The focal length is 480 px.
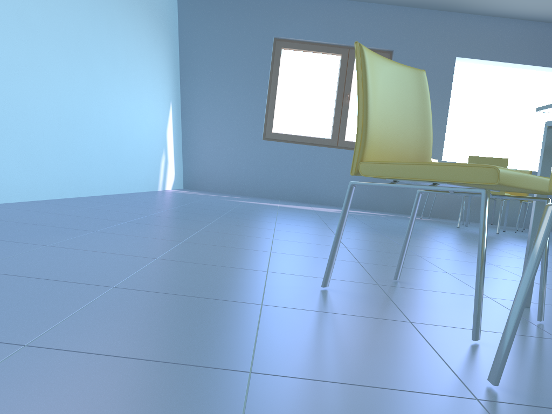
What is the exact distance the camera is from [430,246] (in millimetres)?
2772

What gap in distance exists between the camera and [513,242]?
3.64 m

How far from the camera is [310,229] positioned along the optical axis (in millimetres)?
2928

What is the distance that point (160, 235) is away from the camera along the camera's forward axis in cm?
201

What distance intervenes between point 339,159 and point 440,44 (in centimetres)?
185

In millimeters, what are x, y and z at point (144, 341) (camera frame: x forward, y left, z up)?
(817, 224, -230)

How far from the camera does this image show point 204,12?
583cm

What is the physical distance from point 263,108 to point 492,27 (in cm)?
293

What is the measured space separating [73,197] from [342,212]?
2423mm

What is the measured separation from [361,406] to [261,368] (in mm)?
170

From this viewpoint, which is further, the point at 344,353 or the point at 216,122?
the point at 216,122

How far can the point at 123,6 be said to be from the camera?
3.83 meters

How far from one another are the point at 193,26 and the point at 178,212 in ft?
11.8

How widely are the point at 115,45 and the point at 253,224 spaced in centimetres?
189

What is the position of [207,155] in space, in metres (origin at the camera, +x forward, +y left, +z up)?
(5.94, 0.85, 0.64)

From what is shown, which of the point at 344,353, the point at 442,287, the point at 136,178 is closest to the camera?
the point at 344,353

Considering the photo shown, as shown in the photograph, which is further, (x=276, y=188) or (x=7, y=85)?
(x=276, y=188)

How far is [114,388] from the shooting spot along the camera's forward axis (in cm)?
64

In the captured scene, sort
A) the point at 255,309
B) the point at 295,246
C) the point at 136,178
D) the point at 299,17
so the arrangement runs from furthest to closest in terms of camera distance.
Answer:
the point at 299,17 > the point at 136,178 > the point at 295,246 > the point at 255,309

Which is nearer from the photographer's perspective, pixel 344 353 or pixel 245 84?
pixel 344 353

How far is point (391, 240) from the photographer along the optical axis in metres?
2.82

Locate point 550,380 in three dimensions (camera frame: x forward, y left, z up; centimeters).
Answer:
(85, -49, -31)

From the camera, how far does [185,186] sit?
5.97m
